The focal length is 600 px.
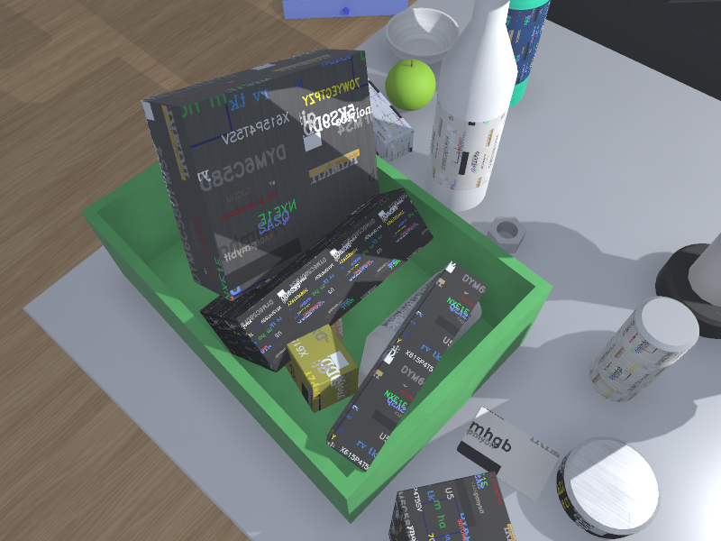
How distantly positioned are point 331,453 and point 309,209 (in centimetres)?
23.7

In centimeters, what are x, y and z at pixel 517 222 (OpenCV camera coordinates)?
(18.5, -5.7, 70.1)

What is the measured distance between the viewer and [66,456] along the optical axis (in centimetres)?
150.2

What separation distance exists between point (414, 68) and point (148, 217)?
0.387 m

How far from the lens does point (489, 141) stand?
0.638m

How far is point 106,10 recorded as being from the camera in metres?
2.431

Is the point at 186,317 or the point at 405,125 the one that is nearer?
the point at 186,317

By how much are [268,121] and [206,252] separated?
0.403ft

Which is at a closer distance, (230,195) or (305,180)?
(230,195)

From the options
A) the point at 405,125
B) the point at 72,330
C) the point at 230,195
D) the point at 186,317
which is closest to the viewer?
the point at 230,195

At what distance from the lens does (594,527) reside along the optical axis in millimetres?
520

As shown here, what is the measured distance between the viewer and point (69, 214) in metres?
1.896

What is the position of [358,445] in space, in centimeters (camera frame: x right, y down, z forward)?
(-0.2, 13.5, 46.0)

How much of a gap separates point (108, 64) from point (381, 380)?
2.214m

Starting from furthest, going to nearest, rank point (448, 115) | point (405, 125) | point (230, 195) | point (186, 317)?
point (405, 125) > point (448, 115) > point (186, 317) > point (230, 195)

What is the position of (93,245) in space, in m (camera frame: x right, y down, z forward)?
(-0.820, -0.076, 1.833)

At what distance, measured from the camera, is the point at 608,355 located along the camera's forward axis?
568mm

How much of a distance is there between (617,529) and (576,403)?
0.128 m

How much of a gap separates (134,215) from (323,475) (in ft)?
1.134

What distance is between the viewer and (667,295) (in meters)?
0.645

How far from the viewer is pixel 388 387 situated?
1.541 feet

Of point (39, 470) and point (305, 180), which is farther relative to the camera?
point (39, 470)

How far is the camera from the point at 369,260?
1.793 feet
